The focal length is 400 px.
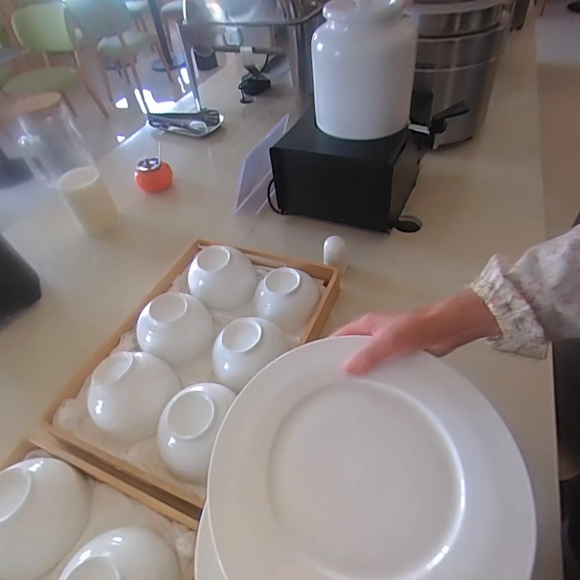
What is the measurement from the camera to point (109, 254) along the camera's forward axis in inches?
35.42

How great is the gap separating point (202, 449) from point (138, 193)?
716mm

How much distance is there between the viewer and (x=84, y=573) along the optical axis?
381mm

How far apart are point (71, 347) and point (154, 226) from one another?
1.111ft

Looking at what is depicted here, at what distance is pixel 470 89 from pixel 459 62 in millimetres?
71

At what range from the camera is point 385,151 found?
2.412 ft

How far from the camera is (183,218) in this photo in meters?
0.998

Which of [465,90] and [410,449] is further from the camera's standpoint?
[465,90]

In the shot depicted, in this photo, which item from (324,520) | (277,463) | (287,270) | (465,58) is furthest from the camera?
(465,58)

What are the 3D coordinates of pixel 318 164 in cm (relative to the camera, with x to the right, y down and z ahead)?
(5.2, -23.5, 73.7)

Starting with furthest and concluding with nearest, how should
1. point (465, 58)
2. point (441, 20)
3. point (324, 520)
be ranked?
point (465, 58), point (441, 20), point (324, 520)

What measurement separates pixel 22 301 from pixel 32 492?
1.422 ft

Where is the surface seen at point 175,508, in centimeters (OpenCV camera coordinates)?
(-13.0, 24.5, 46.2)

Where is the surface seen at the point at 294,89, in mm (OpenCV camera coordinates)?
(17, -705, 1376)

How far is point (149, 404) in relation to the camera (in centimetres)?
54.8

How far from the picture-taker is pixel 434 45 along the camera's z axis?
87.5 centimetres

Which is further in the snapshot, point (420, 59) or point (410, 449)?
point (420, 59)

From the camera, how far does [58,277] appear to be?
843 millimetres

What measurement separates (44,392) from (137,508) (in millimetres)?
338

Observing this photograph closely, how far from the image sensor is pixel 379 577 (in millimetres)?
293

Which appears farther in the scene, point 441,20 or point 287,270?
point 441,20

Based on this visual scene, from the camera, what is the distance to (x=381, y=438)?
0.363 metres

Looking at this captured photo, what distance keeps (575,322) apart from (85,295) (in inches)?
33.50
